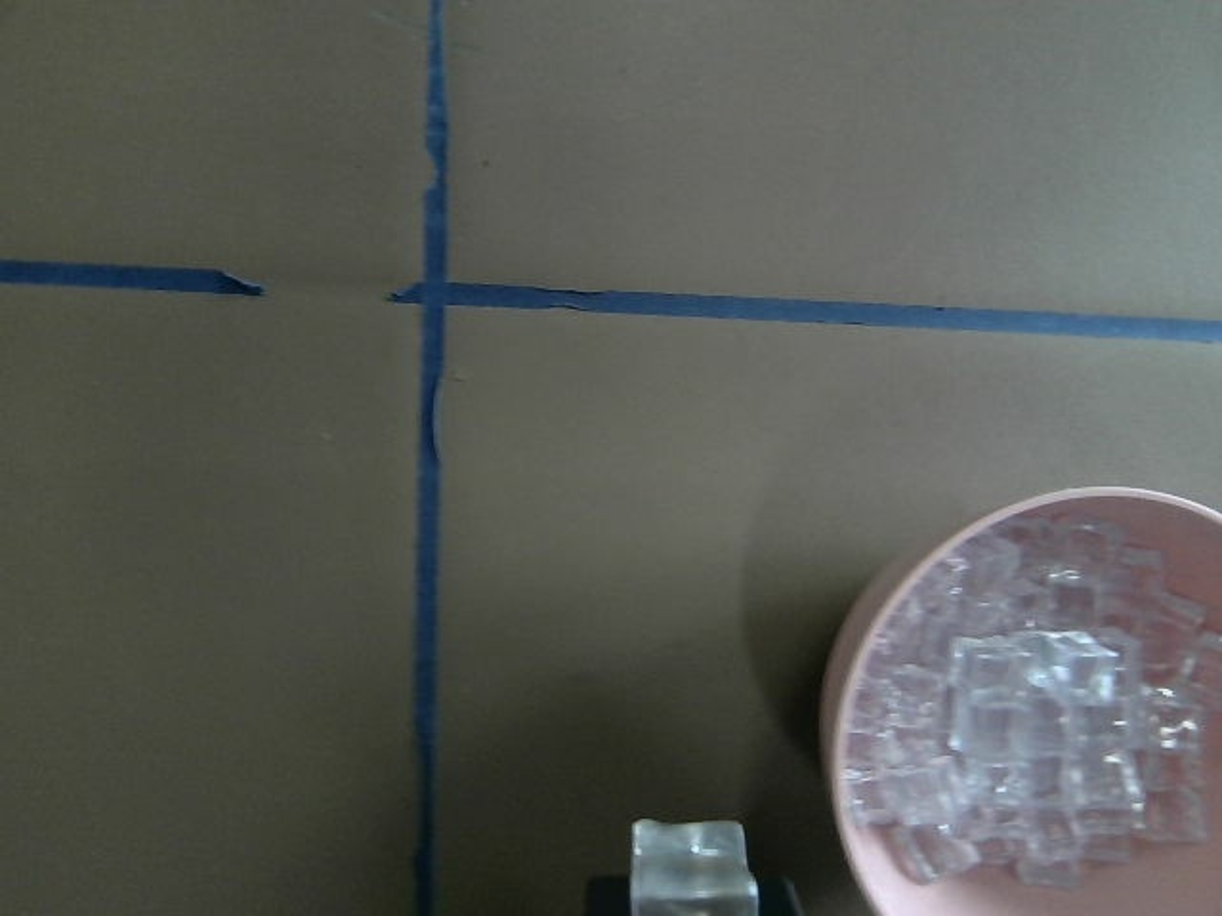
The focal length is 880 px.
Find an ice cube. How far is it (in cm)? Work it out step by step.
Pixel: (692, 871)
Edges: (631, 867), (749, 867)
Apparent span = 749 - 631 = 118 px
Actual span ≈ 2.1 cm
Distance = focal length * actual span / apparent span = 880 * 2.1 / 118 = 15.7 cm
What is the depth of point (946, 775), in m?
0.365
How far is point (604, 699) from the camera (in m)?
0.408
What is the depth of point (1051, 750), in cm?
36.1
